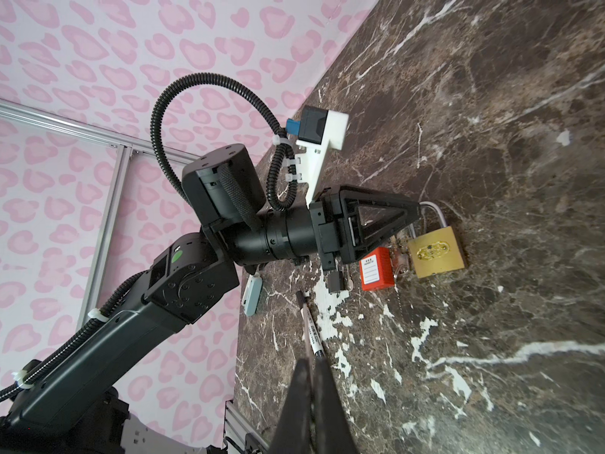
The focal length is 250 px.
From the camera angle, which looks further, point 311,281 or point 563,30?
point 311,281

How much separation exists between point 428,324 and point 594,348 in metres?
0.12

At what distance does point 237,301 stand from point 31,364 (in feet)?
2.05

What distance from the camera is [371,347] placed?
1.073 feet

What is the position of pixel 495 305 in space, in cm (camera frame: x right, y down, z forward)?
(16.6, 6.3, 21.2)

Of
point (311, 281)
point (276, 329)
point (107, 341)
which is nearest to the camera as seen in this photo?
point (107, 341)

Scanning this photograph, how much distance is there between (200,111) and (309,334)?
62.9 cm

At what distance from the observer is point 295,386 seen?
0.08m

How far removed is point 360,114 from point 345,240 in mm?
260

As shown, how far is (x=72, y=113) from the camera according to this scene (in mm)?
745

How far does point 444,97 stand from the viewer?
28.5 centimetres

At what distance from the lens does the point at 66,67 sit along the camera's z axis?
61.4 centimetres

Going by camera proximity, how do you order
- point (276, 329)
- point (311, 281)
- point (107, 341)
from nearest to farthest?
point (107, 341) → point (311, 281) → point (276, 329)

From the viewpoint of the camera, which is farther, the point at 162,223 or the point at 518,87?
the point at 162,223

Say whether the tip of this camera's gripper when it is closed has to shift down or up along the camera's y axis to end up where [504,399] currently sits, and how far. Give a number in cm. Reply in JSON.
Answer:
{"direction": "down", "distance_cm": 7.9}

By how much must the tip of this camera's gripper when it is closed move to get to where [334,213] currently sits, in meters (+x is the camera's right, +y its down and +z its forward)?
(0.028, -0.062, 0.146)

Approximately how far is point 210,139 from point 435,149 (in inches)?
28.69

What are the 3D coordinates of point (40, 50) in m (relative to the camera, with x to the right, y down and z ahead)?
(-0.573, -0.363, 0.578)

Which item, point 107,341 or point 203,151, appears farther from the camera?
point 203,151

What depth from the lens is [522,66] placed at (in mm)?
221

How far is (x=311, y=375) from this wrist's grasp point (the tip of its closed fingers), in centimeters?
0.8

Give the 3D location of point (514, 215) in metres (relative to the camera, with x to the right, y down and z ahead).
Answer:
(0.180, -0.009, 0.210)

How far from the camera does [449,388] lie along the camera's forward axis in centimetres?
23.6

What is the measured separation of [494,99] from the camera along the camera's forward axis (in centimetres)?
23.8

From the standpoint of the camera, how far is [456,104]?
10.66 inches

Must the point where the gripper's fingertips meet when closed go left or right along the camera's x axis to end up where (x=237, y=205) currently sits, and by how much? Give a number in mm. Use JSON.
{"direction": "left", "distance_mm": 64}

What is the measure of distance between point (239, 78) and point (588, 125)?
2.058ft
